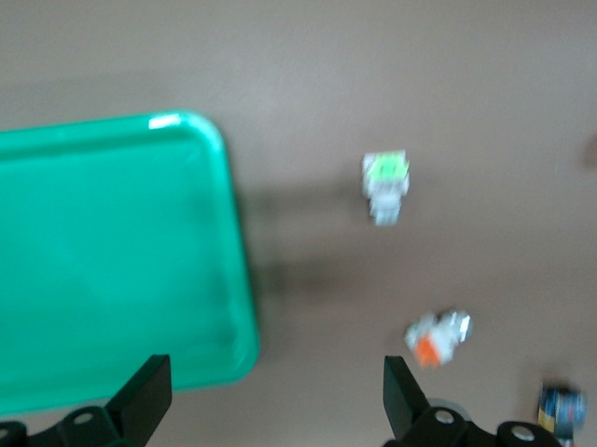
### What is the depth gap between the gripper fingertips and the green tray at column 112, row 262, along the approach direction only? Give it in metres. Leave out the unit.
0.194

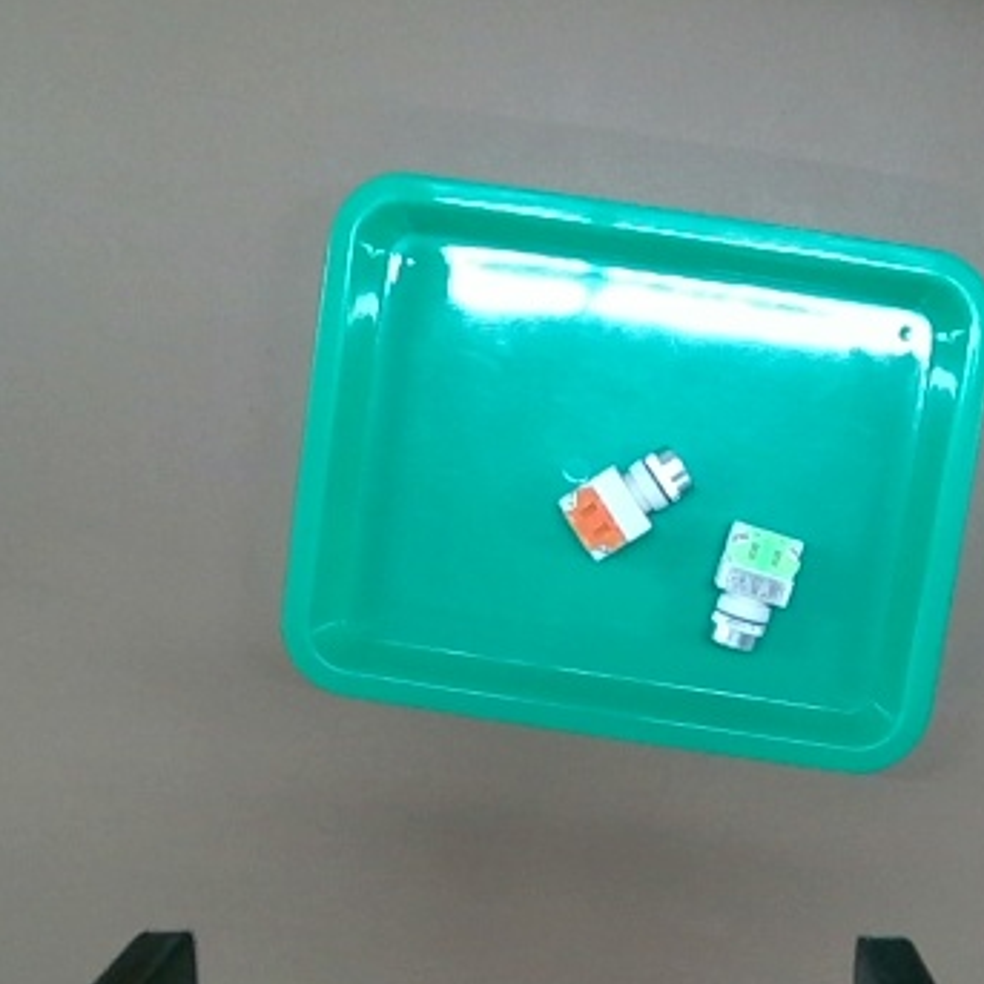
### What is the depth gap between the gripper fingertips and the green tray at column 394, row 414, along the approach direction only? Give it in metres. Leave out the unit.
0.429

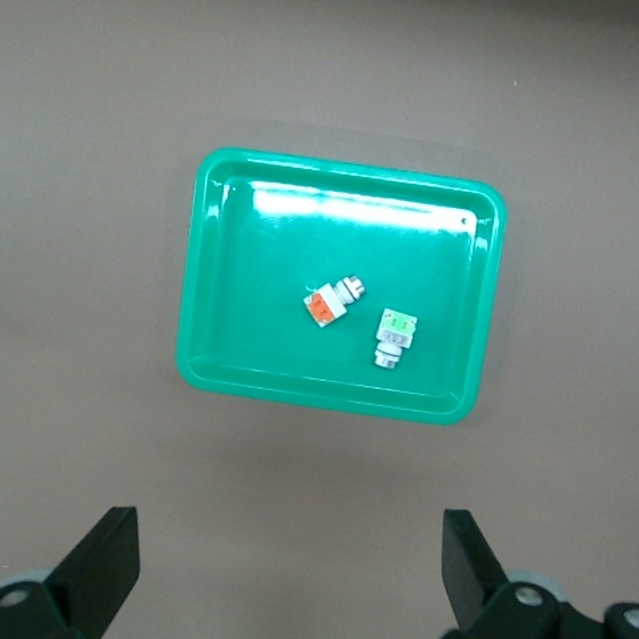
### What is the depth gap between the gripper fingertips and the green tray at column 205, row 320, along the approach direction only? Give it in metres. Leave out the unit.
0.420

